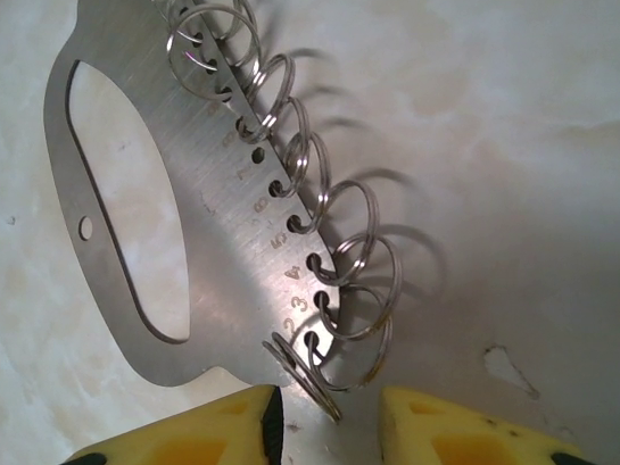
Point to the tape.
I don't see any tape in this image.
Camera-to-point (145, 85) range?
13.7 cm
Can you tell me which is farther away, point (52, 279) or point (363, 108)?
point (52, 279)
Estimate the camera's range to the plate @ (225, 222).
11.8 cm
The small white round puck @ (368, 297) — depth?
I can't tell, because I don't see any small white round puck.
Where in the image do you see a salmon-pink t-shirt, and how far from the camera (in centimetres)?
The camera can't see the salmon-pink t-shirt from here.
